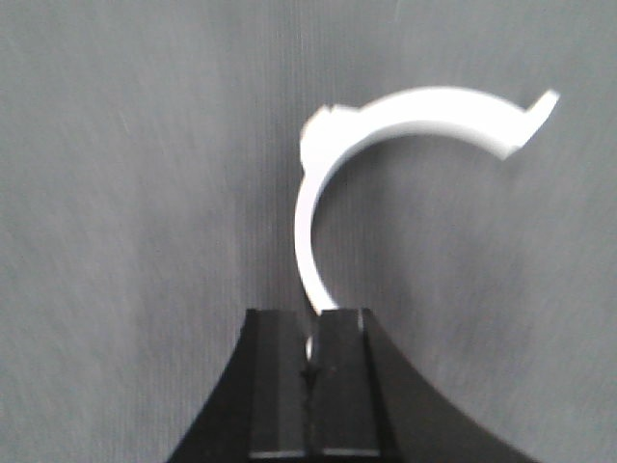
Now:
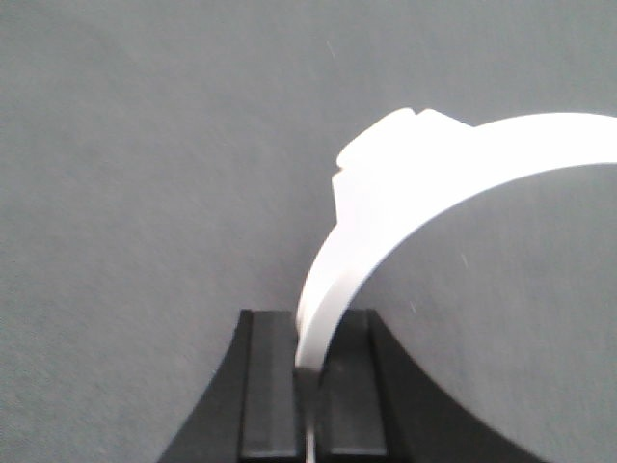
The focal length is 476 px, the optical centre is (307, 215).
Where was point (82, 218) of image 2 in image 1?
out of view
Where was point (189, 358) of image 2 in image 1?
[99, 114]
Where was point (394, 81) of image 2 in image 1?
out of view
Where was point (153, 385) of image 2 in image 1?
[57, 152]
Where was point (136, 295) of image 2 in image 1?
[13, 41]
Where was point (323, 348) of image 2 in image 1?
moved
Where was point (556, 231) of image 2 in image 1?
out of view
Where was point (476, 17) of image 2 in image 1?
out of view
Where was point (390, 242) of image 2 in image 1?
moved
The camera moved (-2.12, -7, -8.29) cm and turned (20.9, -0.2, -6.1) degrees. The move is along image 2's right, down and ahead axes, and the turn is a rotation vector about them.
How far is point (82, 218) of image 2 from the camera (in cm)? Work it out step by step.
In image 1: out of view, so can't triangulate
Depth by eye ~ 39.0 cm
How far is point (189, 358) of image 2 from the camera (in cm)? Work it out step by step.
In image 1: (99, 114)
Lens distortion: small
Without the rotation = (99, 114) rotated by (-20.9, 0.2, 6.1) degrees = (107, 268)
Disparity in y = 268 - 358 = -90 px
Pixels from centre = 268 - 215 = 53 px
Depth = (focal length * move down - pixels from centre * move ahead) / disparity = (476 * (-7) - 53 * (-8.29)) / (-90) = (-3332 - (-439.37)) / (-90) = -2892.63 / (-90) = 32.1 cm
